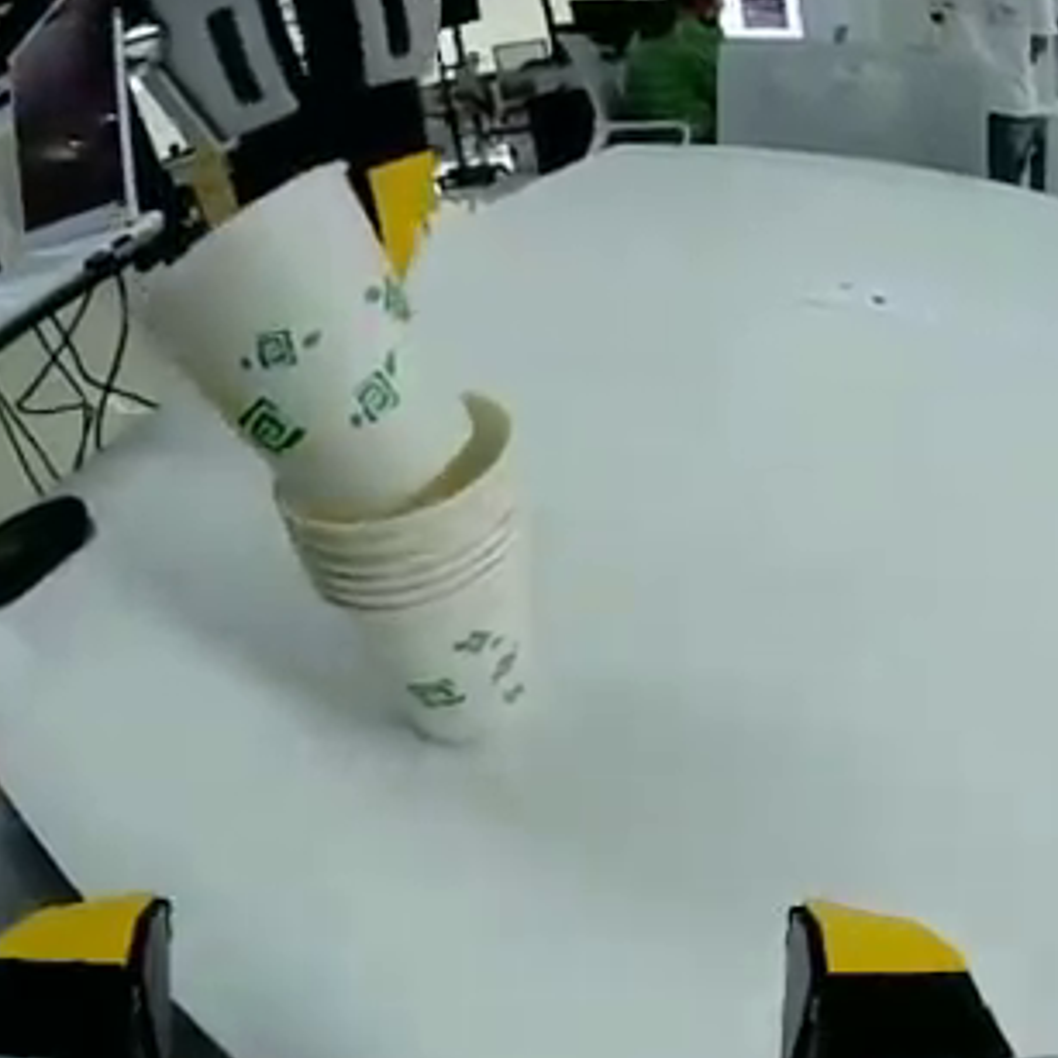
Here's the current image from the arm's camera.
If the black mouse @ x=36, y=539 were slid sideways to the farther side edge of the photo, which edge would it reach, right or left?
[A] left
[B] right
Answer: B
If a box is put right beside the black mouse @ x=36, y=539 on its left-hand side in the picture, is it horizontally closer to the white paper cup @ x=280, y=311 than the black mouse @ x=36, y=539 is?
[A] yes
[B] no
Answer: B
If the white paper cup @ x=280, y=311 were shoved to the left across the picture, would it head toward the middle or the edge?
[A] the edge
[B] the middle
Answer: A
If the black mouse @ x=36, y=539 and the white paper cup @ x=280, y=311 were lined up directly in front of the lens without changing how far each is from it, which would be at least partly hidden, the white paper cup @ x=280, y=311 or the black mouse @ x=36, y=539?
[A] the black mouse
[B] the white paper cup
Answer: A
